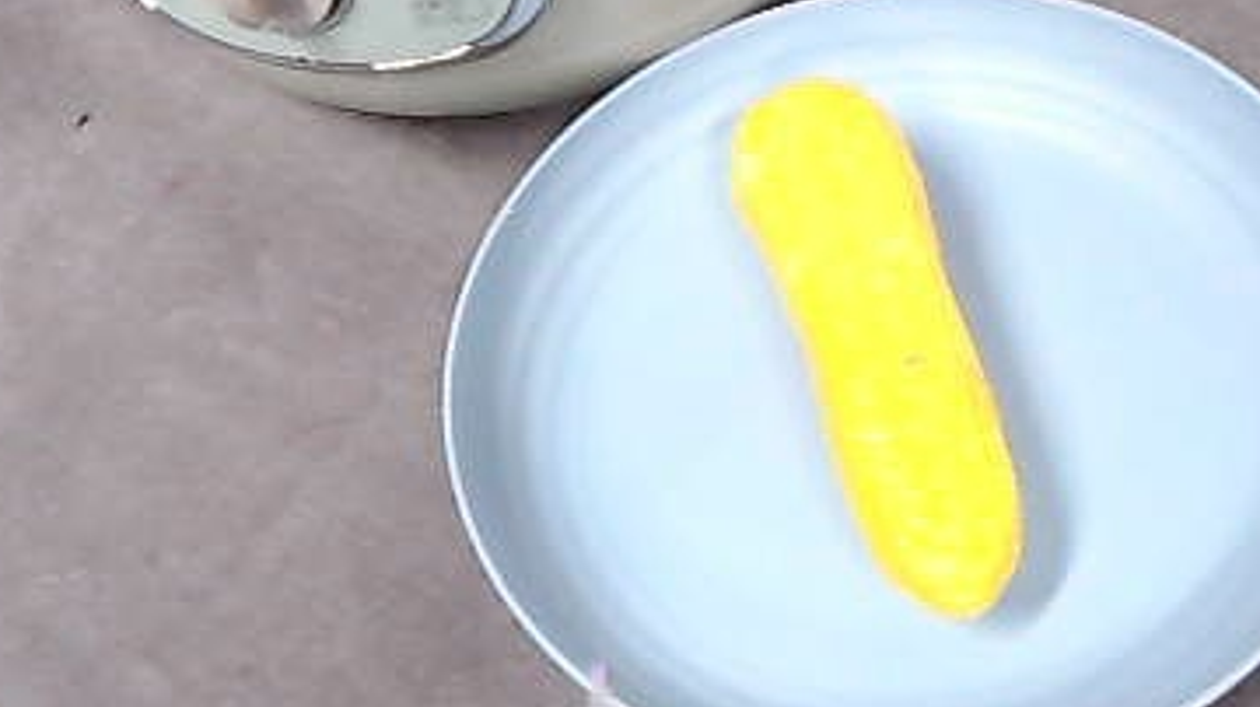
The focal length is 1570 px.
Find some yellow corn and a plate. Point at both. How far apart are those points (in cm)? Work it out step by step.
Yellow corn: at (831, 197), depth: about 34.4 cm
Plate: at (1160, 253), depth: about 35.8 cm
Gap across the image: about 7.7 cm
Depth gap = 35.8 - 34.4 = 1.4 cm
Total distance = sqrt(gap across the image^2 + depth gap^2) = sqrt(7.7^2 + 1.4^2) = 7.8 cm
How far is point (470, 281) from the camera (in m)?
0.372
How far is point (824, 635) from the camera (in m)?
0.334
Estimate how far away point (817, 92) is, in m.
0.358
